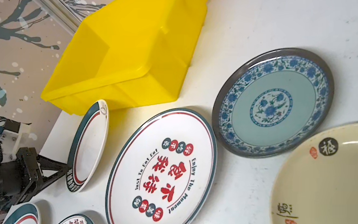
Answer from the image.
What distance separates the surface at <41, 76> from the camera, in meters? 0.81 m.
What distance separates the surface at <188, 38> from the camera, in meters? 0.51 m.
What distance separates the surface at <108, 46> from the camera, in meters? 0.78 m.
